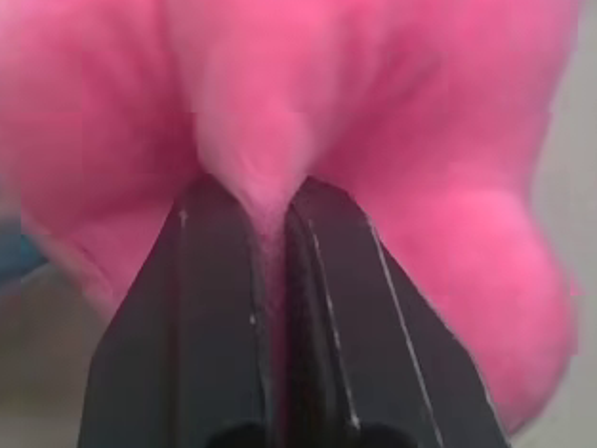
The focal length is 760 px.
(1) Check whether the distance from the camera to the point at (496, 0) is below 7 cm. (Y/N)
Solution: N
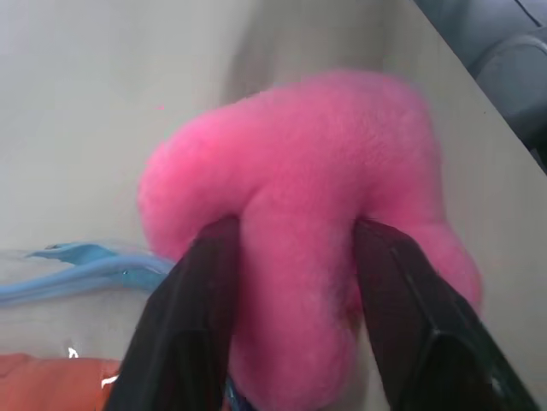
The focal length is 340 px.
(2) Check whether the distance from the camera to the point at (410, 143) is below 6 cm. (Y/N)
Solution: N
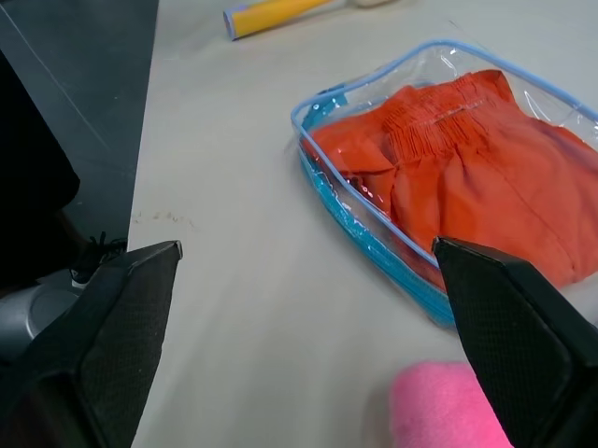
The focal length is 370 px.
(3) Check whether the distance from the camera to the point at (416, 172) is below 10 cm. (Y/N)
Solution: N
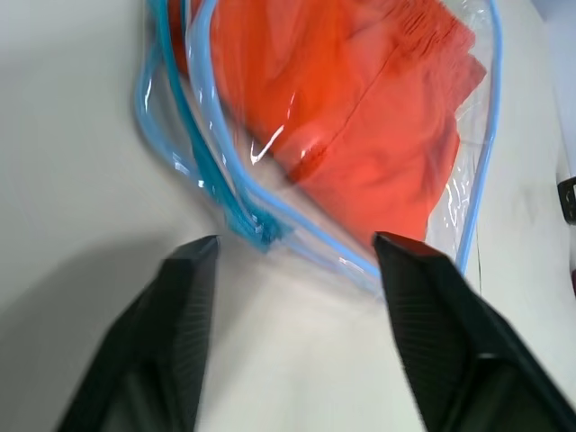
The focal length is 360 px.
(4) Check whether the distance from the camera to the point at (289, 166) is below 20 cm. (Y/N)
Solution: Y
